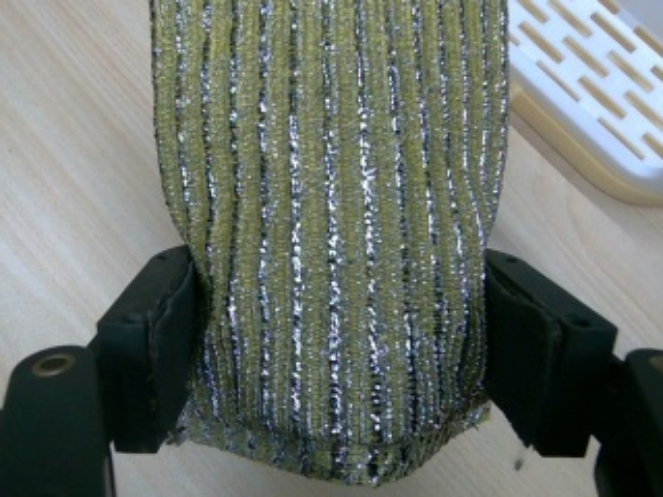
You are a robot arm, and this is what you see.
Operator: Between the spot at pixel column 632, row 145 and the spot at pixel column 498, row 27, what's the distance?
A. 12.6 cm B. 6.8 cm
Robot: A
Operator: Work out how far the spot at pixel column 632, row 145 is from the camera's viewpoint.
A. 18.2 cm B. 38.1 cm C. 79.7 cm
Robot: A
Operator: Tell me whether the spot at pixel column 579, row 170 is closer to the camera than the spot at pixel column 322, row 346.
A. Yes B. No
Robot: B
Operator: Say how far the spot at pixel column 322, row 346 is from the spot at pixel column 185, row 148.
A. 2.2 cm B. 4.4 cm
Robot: B
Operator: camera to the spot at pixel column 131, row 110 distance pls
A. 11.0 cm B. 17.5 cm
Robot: B
